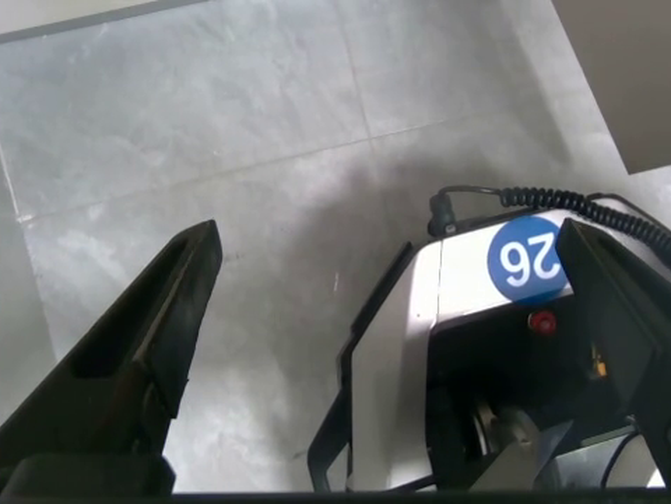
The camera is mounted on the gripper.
| point [441, 324] camera distance | 46.8 centimetres |
| lens-to-point [52, 289] distance | 69.0 centimetres |
| point [372, 200] vs point [133, 333] farther | point [372, 200] |
| distant one of point [603, 241], point [470, 170] | point [470, 170] |
| distance from camera to point [569, 158] | 71.9 centimetres |
